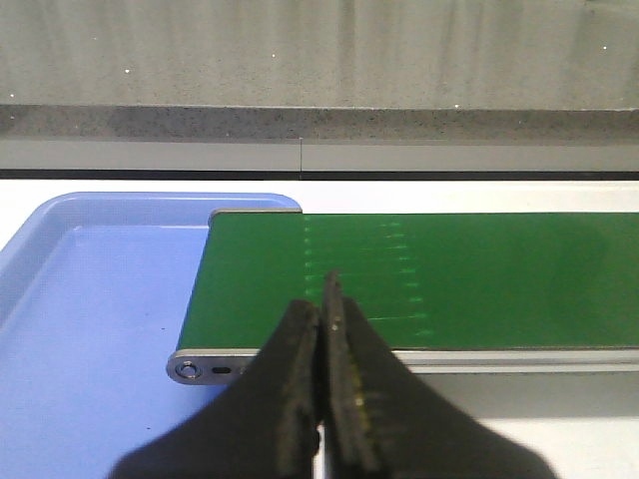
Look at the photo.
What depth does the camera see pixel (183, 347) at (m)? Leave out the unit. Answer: 0.302
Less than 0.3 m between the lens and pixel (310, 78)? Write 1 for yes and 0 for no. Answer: 0
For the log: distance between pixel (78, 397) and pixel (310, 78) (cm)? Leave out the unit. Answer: 42.9
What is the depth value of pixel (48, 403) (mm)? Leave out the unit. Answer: 340
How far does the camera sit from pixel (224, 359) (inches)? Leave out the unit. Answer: 11.8
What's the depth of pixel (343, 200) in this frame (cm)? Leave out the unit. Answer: 56.3
